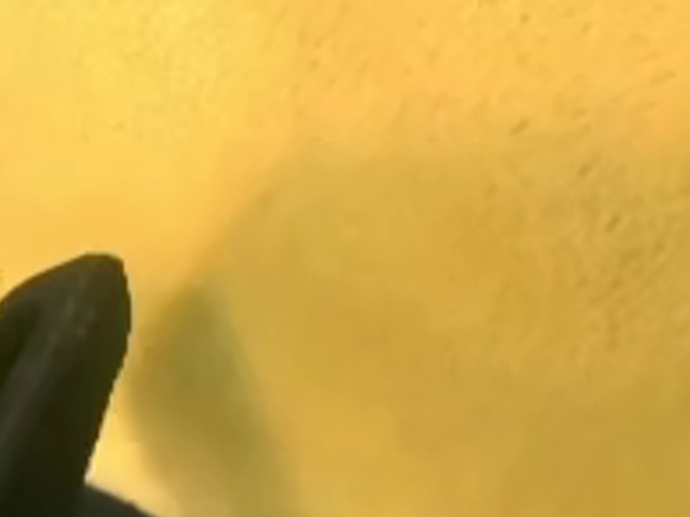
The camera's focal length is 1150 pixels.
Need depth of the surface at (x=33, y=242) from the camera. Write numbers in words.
Sixteen centimetres.

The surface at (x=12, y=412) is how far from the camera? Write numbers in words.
Ten centimetres.

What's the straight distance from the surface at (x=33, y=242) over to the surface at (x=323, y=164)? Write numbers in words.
Four centimetres.

